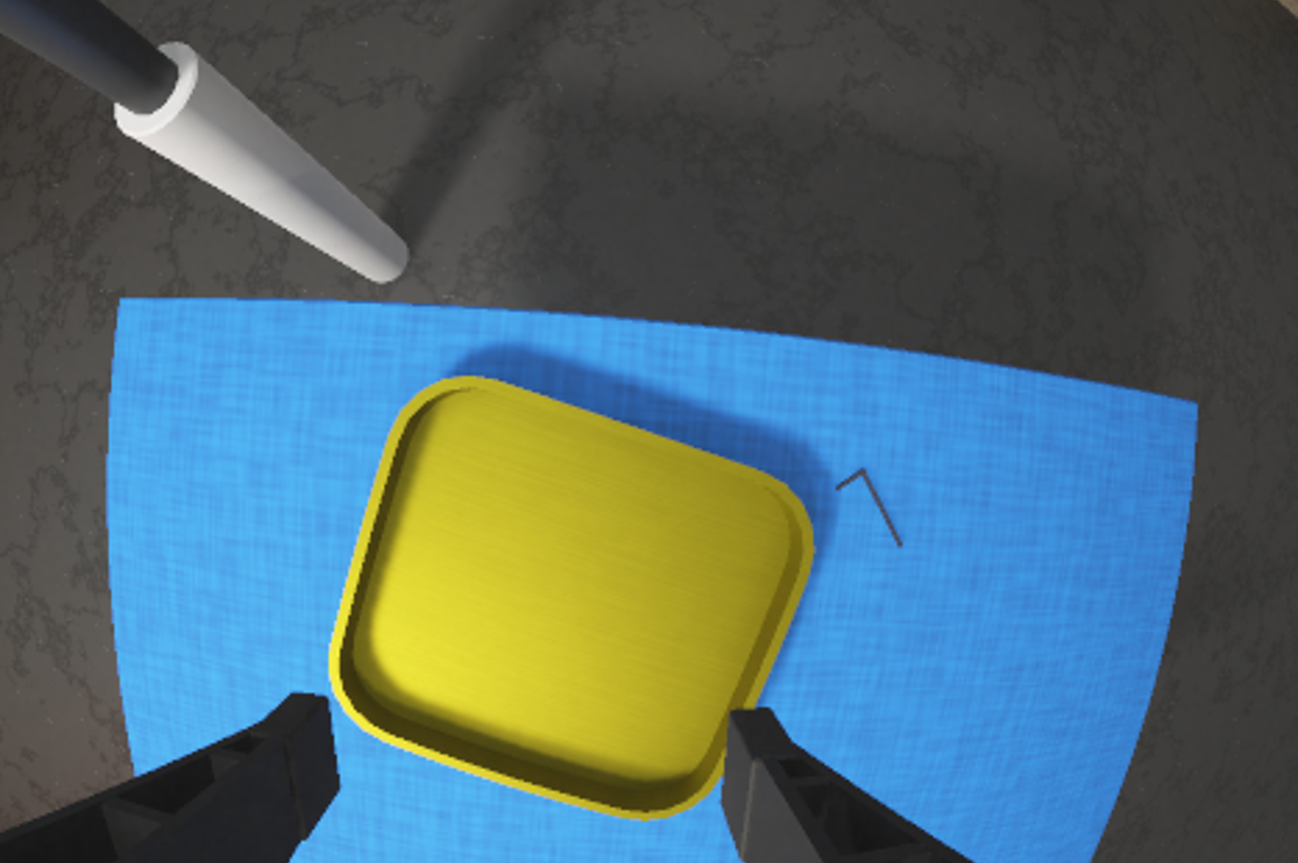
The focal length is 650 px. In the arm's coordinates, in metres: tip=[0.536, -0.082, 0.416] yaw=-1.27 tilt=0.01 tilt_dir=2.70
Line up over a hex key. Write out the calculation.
Hex key: at (876, 502)
Spot straight below the gripper: (575, 503)
Gap right in the image ~ 0.209 m
Gap up in the image ~ -0.002 m
Image right, in the arm's axes = (cos(yaw), sin(yaw)) = (cos(-1.27), sin(-1.27)) = (0.296, -0.955)
Image up, in the arm's axes = (-sin(yaw), cos(yaw)) = (0.955, 0.296)
Move = gap right * image right + gap up * image up = 0.209 * (0.296, -0.955) + (-0.002) * (0.955, 0.296) = (0.060, -0.200) m
New position = tip + move = (0.536, -0.082) + (0.060, -0.200) = (0.596, -0.282) m
Length of the move = sqrt(0.060**2 + (-0.200)**2) = 0.209 m
Already lined up (within 0.02 m)? 0.209 >= 0.02, so no
